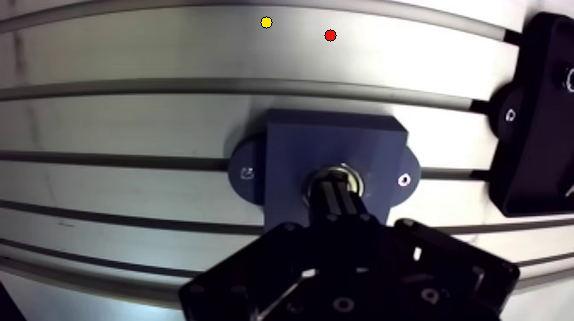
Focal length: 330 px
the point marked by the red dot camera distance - 16.3 cm
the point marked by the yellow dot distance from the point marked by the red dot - 3.5 cm
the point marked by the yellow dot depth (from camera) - 16.1 cm
